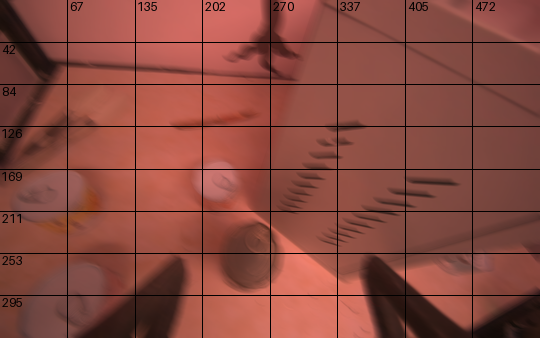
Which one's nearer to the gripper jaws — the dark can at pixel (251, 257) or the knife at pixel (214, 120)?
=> dark can
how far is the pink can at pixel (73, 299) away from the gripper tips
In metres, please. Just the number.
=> 0.275
